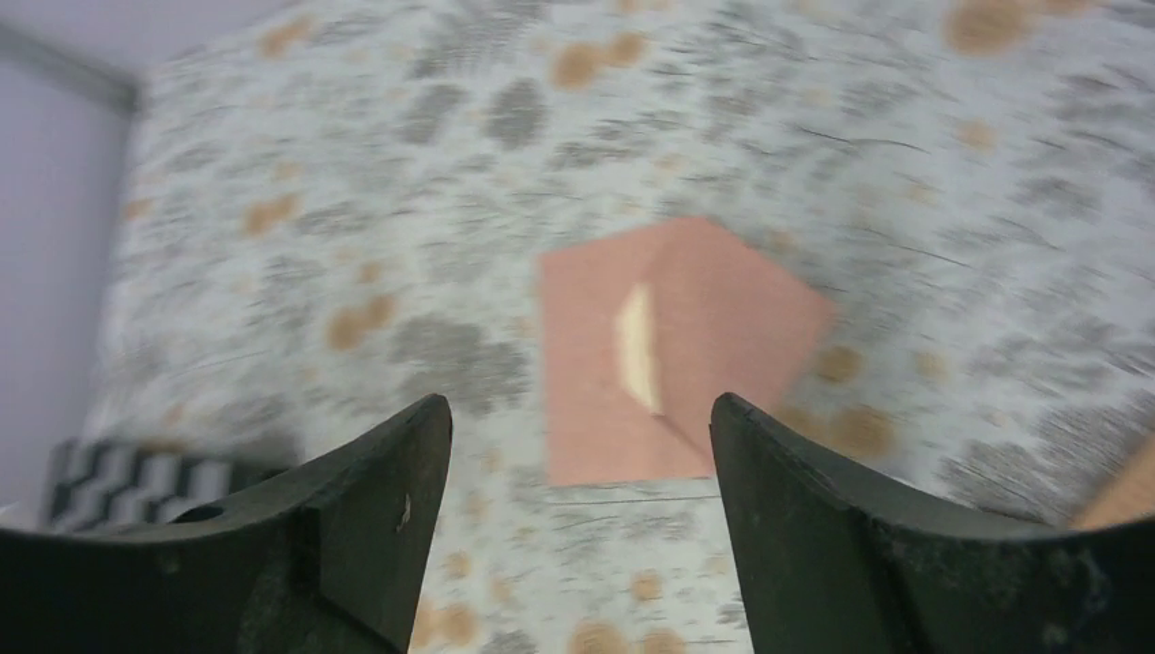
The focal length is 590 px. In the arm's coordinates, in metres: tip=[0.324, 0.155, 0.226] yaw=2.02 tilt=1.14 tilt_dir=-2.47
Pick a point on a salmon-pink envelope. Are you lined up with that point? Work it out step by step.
Salmon-pink envelope: pixel (684, 320)
Spot straight below the gripper: (749, 438)
Error right in the image ≈ -0.036 m
Error up in the image ≈ 0.074 m
Image right, in the arm's axes = (cos(yaw), sin(yaw)) = (cos(2.02), sin(2.02)) = (-0.434, 0.901)
Image up, in the arm's axes = (-sin(yaw), cos(yaw)) = (-0.901, -0.434)
Move = error right × image right + error up × image up = -0.036 × (-0.434, 0.901) + 0.074 × (-0.901, -0.434) = (-0.051, -0.065) m
Goal = tip + move = (0.324, 0.155) + (-0.051, -0.065) = (0.273, 0.090) m
Distance to move = √((-0.051)² + (-0.065)²) = 0.083 m
Lined up (within 0.02 m)? 0.083 ≥ 0.02, so no
